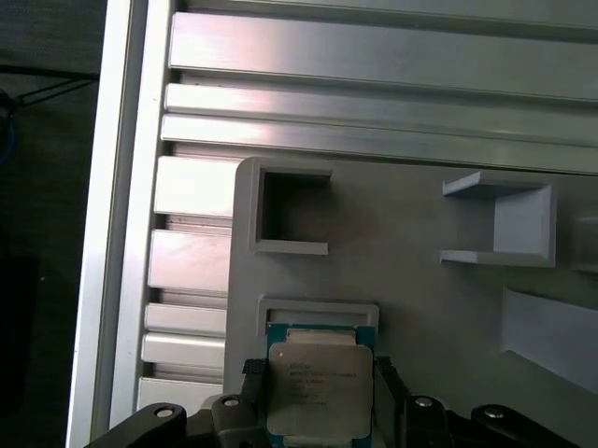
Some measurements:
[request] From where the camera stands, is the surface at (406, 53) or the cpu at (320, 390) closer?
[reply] cpu at (320, 390)
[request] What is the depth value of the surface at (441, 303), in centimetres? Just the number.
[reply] 19.0
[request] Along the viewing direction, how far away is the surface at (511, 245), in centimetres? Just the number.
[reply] 17.5
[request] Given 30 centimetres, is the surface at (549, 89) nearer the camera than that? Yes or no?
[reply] yes
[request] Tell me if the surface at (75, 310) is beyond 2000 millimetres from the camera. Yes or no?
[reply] no
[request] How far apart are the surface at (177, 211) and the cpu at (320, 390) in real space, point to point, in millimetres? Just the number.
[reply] 117
